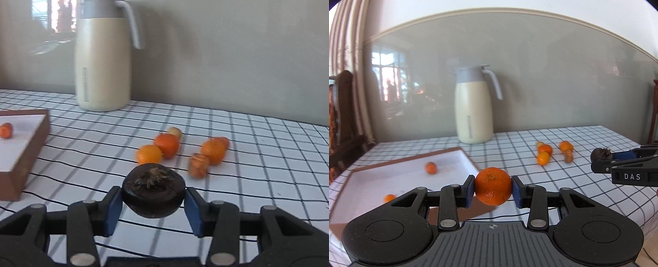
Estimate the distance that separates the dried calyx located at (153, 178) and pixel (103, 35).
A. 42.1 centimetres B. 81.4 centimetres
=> A
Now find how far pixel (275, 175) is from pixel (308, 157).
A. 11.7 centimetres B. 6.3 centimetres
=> A
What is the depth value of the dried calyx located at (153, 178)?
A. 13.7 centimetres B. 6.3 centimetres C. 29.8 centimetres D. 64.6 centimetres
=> A
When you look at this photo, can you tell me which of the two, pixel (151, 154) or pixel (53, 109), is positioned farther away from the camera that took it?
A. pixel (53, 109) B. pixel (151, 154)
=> A
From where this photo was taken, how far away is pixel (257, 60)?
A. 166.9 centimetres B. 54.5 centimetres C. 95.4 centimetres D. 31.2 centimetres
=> B
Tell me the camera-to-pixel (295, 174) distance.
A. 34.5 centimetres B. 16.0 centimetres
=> A
